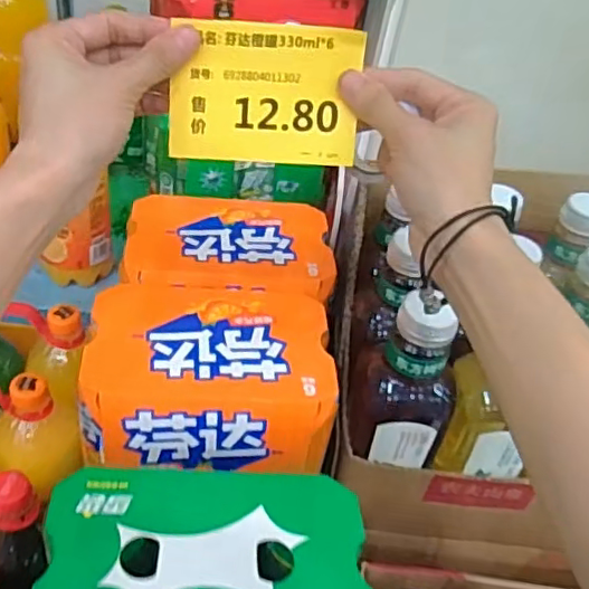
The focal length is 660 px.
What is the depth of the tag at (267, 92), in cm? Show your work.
Endpoints: (169, 119), (356, 120)
Real size ≈ 10.4 cm
Size in the image = √((356 - 169)² + (120 - 119)²) = 187 px
Depth = focal length × real size / size in the image = 660 × 10.4 / 187 = 36.7 cm
